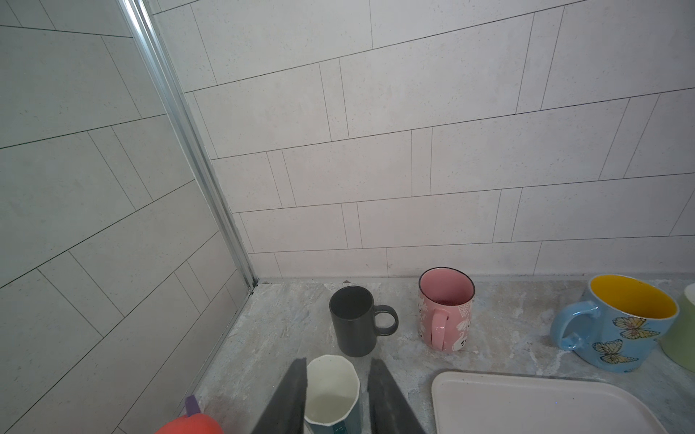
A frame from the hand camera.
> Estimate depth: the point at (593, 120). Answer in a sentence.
Seen from the camera, the point at (593, 120) lies at a depth of 409 millimetres.
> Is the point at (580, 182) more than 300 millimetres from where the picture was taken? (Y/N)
Y
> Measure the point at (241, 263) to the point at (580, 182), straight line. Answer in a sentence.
As the crow flies, the point at (241, 263) to the point at (580, 182) is 759 millimetres.
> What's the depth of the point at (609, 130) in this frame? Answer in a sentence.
The point at (609, 130) is at a depth of 411 millimetres.
